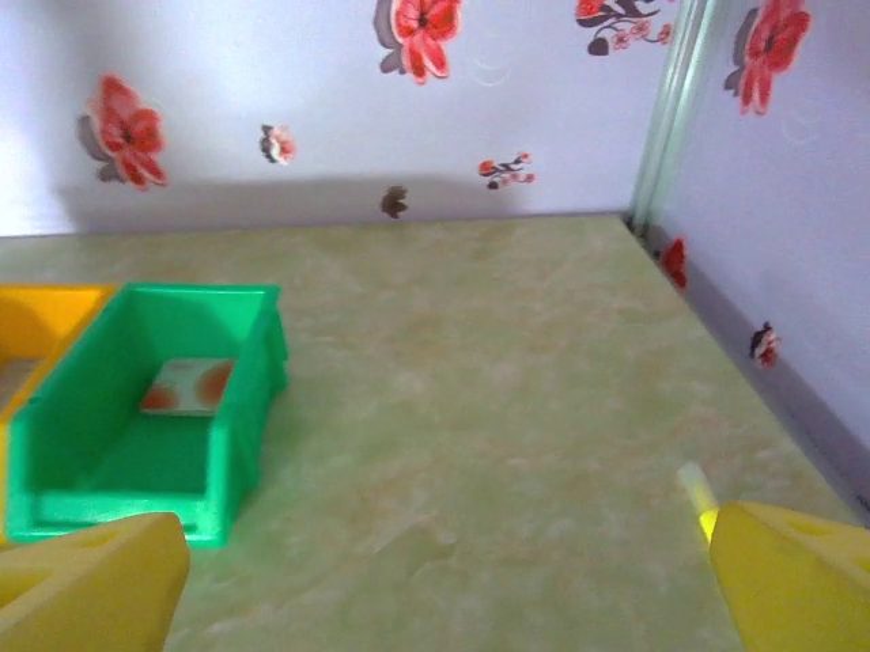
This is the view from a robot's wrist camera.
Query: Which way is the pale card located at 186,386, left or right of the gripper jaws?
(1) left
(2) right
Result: 1
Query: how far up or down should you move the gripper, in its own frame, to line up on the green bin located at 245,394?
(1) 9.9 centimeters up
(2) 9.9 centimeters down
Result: 2
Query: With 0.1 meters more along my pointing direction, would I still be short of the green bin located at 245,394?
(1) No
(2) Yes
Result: 2
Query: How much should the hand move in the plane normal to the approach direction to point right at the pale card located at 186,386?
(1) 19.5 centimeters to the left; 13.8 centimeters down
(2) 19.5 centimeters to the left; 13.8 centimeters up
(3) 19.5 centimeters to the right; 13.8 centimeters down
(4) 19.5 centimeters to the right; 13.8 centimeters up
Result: 1
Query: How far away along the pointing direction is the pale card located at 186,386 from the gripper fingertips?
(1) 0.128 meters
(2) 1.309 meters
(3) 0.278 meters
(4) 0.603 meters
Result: 3
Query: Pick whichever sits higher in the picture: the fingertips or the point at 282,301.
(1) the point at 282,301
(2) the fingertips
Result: 1
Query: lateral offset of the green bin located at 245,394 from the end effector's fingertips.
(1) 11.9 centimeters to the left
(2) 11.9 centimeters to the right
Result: 1
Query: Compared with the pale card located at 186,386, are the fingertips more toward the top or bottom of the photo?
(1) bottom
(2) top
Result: 1
